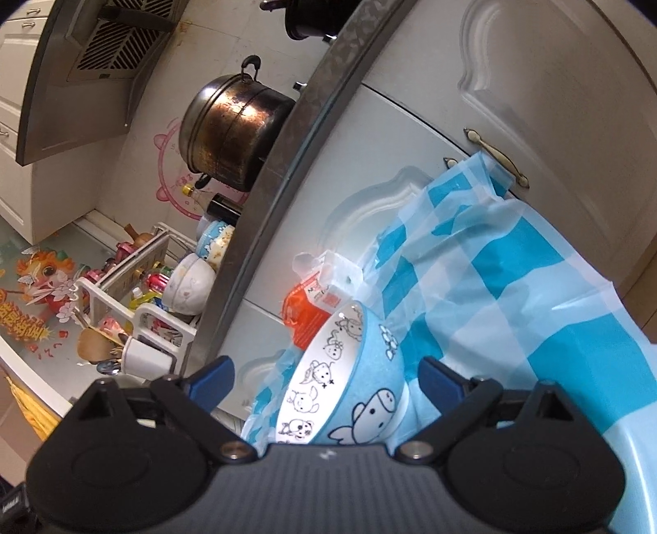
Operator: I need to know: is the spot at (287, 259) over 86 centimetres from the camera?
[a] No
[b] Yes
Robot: [a] No
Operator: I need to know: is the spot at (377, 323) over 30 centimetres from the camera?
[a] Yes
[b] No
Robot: [b] No
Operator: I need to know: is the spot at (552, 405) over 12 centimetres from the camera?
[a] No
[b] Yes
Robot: [a] No
